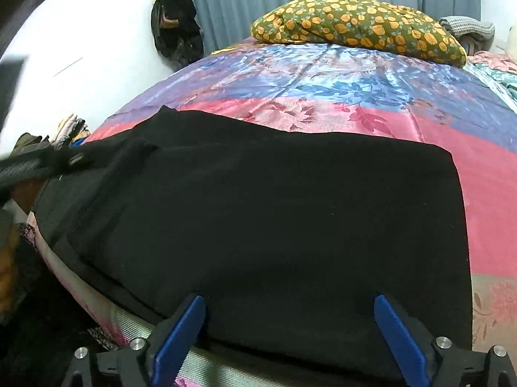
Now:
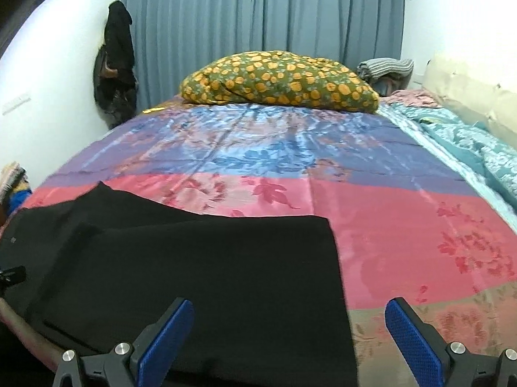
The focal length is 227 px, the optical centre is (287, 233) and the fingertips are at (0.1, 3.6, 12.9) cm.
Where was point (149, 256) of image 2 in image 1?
[221, 174]
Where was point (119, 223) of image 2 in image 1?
[185, 141]
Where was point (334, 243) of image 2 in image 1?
[458, 183]
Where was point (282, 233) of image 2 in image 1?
[397, 160]
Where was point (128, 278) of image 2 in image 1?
[190, 199]
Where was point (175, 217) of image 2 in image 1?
[258, 133]
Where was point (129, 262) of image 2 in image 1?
[193, 181]
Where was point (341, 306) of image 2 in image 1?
[463, 266]
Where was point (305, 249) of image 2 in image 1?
[424, 183]
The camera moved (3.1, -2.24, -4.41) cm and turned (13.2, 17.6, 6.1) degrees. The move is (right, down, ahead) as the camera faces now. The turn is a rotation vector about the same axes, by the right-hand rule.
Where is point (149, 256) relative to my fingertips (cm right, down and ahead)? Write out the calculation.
In image 1: (221, 174)
Lens distortion: too large to triangulate
Estimated depth ≈ 18.5 cm
Right of the camera ≈ -13.0 cm
Down from the camera ≈ 2.2 cm
Offset = (right, down, depth) - fingertips = (-13.0, 2.2, 18.5) - (0.1, 3.6, 12.9) = (-13.1, -1.4, 5.6) cm
Is that point where the fingertips would close? no
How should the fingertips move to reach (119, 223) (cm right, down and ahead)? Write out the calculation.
In image 1: (185, 141)
Lens distortion: too large to triangulate
Estimated depth ≈ 21.5 cm
Right of the camera ≈ -19.9 cm
Down from the camera ≈ -1.2 cm
Offset = (right, down, depth) - fingertips = (-19.9, -1.2, 21.5) - (0.1, 3.6, 12.9) = (-20.0, -4.8, 8.6) cm
Is that point where the fingertips would close? no
